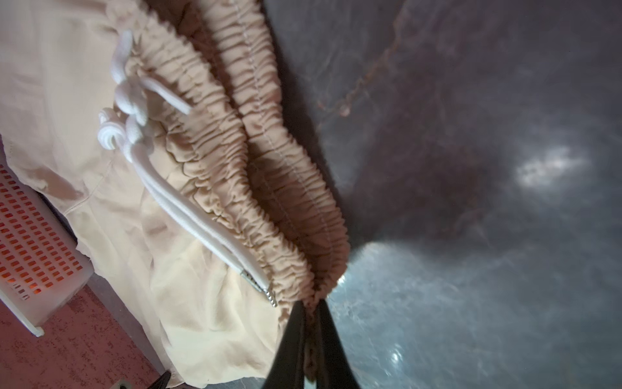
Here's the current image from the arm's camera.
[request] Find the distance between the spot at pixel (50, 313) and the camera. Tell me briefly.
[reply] About 0.370 m.
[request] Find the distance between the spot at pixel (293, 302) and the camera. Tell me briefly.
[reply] About 0.096 m.
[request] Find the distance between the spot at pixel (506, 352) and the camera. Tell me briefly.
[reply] About 0.092 m.
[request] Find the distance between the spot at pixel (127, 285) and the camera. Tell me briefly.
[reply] About 0.339 m.
